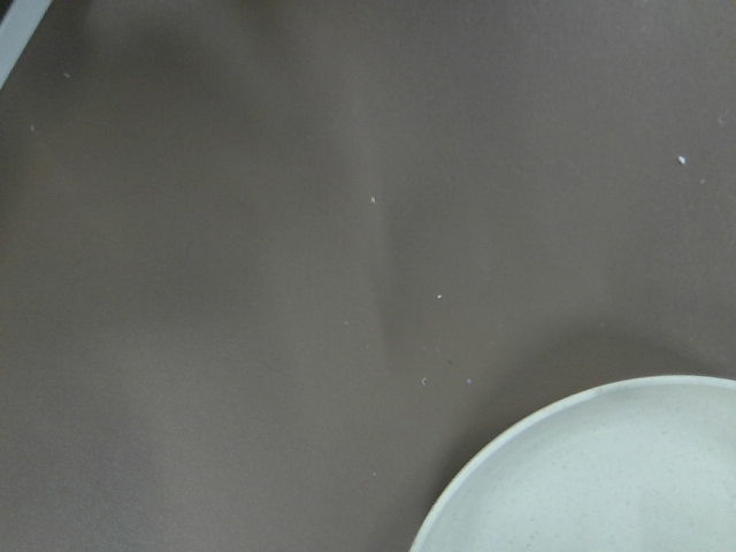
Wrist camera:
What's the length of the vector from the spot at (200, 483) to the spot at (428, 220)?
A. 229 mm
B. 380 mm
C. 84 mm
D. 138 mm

D. 138 mm

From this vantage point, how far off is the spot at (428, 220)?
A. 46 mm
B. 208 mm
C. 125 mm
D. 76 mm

B. 208 mm

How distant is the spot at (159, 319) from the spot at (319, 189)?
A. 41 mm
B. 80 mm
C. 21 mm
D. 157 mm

B. 80 mm

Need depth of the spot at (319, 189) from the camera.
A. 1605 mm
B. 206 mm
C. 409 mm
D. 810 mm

B. 206 mm

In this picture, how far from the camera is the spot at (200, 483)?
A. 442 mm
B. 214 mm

B. 214 mm

